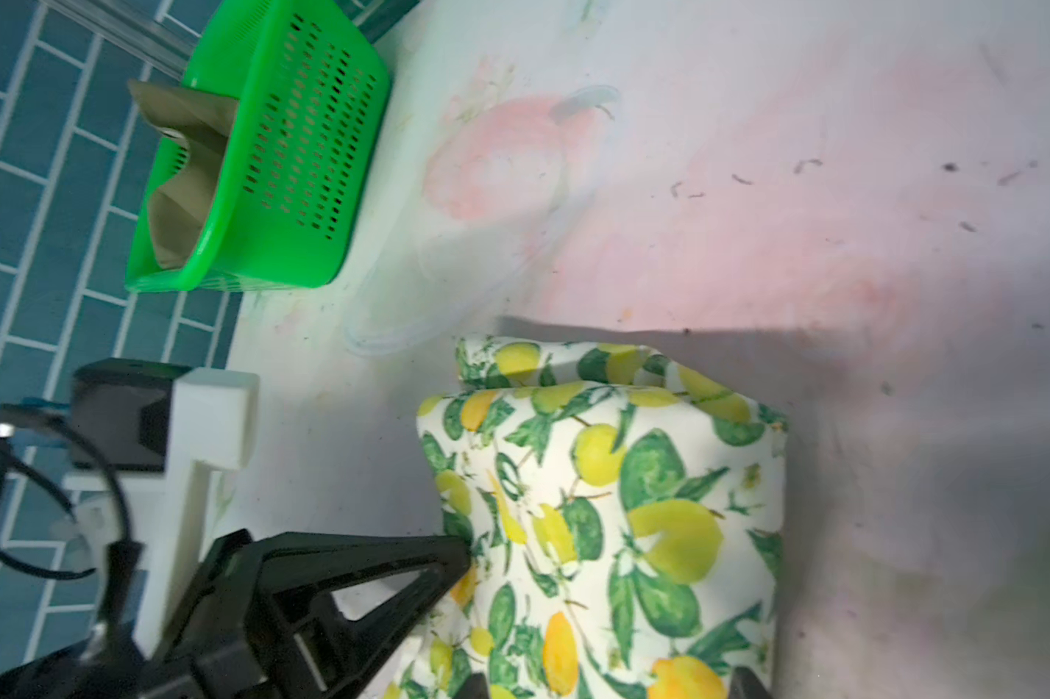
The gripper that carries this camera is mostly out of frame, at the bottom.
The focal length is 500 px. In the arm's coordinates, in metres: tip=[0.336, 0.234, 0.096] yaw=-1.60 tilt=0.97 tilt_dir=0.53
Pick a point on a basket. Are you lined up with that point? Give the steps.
Basket: at (283, 52)
Where the gripper would land if lowered straight down: (732, 651)
Offset right in the image: about -0.276 m
Offset up in the image: about 0.352 m
Image right, in the arm's axes = (cos(yaw), sin(yaw)) = (cos(-1.60), sin(-1.60)) = (-0.029, -1.000)
Image up, in the arm's axes = (-sin(yaw), cos(yaw)) = (1.000, -0.029)
Move = offset right * image right + offset up * image up = -0.276 * (-0.029, -1.000) + 0.352 * (1.000, -0.029) = (0.360, 0.266) m
New position = tip + move = (0.336, 0.234) + (0.360, 0.266) = (0.696, 0.500) m
Length of the move = sqrt(0.360^2 + 0.266^2) = 0.448 m
Lined up (within 0.02 m)? 0.448 >= 0.02, so no
